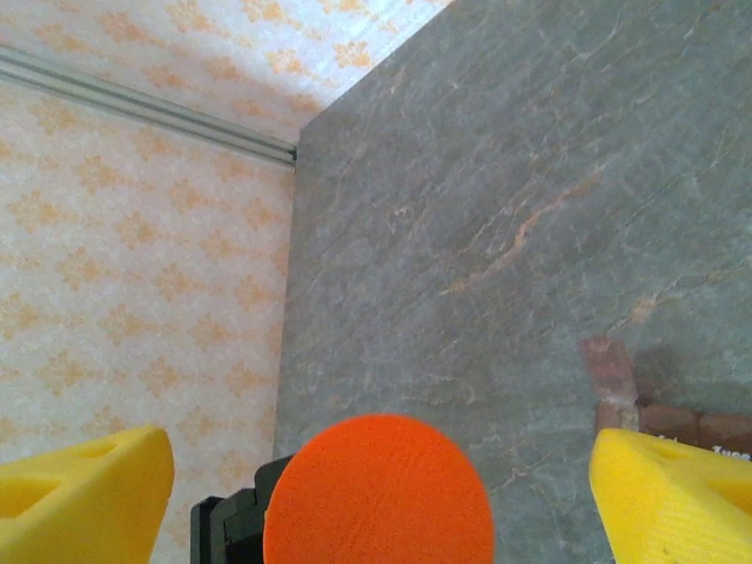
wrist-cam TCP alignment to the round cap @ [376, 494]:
Left: 0.001m; down: 0.016m.
